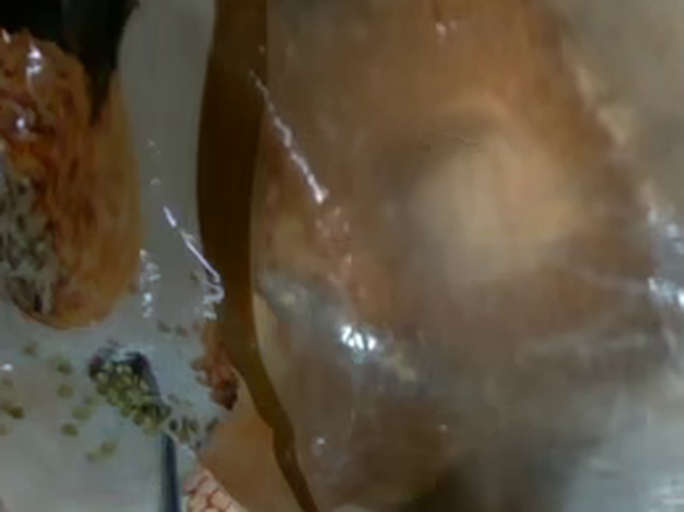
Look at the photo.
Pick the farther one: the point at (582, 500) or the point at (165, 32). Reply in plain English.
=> Of the two, the point at (582, 500) and the point at (165, 32), the farther is the point at (582, 500).
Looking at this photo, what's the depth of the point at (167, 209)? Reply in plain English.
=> Looking through the camera, the point at (167, 209) is about 8.8 centimeters away.
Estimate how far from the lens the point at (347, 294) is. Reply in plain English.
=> From the lens, the point at (347, 294) is about 9.5 centimeters away.
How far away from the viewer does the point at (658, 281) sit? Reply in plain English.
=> The distance between the lens and the point at (658, 281) is 10.0 centimeters.
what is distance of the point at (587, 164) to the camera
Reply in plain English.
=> The point at (587, 164) sits 9.5 centimeters from the camera.
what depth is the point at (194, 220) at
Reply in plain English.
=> The range from the camera to the point at (194, 220) is 8.9 centimeters.
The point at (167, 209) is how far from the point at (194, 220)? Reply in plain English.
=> The vector from the point at (194, 220) to the point at (167, 209) has a length of 0.3 centimeters.
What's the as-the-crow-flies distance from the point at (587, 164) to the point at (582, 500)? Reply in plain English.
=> From the point at (587, 164) to the point at (582, 500) it is 4.3 centimeters.
